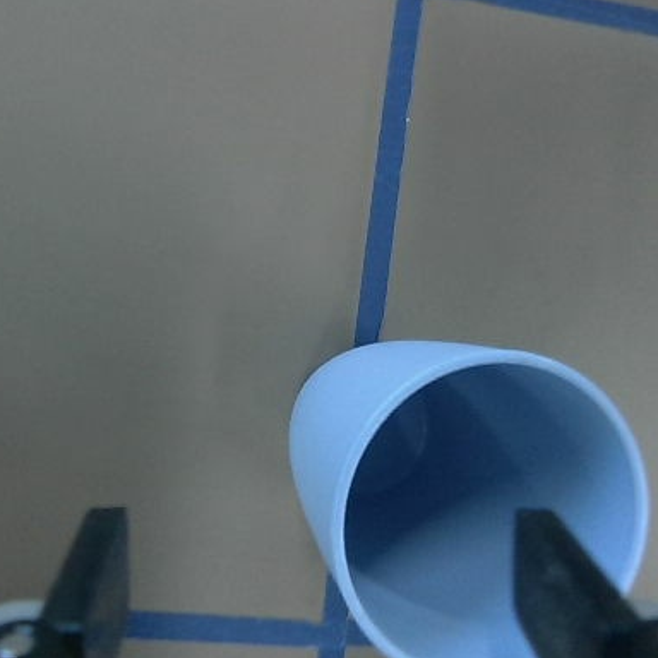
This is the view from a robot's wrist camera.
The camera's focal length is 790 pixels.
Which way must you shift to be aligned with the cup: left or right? right
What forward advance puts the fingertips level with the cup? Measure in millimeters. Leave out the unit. 122
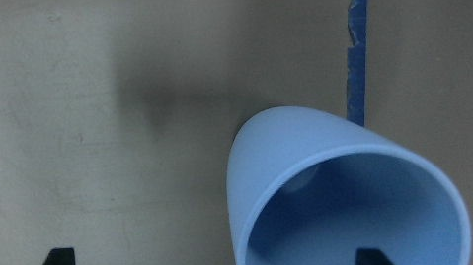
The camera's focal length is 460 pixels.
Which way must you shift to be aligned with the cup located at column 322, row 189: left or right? right
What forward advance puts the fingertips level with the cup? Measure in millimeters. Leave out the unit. 89
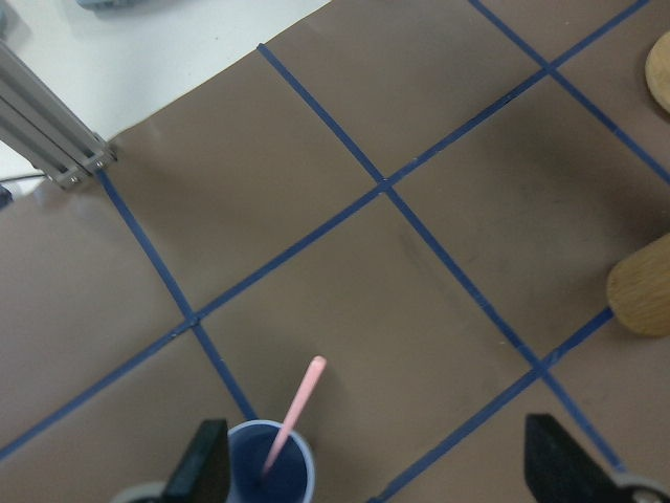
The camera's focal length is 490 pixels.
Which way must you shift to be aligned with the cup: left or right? left
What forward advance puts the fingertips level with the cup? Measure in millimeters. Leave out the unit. 253
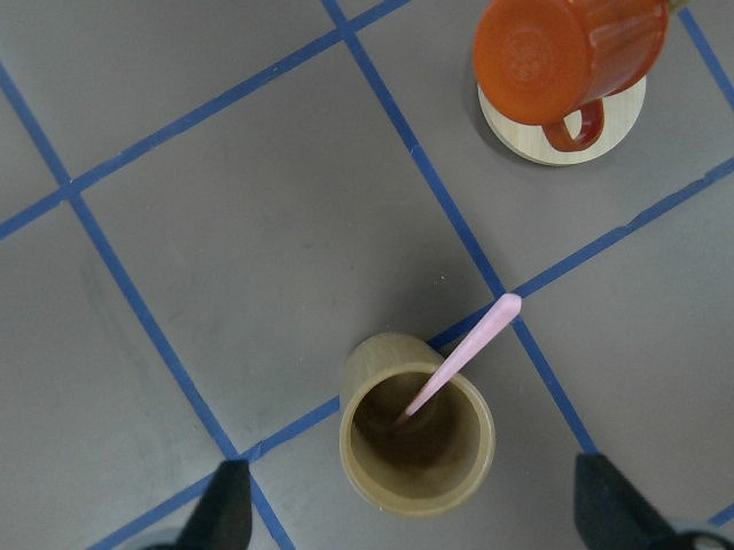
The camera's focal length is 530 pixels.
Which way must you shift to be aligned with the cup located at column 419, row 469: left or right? right
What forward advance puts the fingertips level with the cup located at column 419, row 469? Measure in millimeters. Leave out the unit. 160
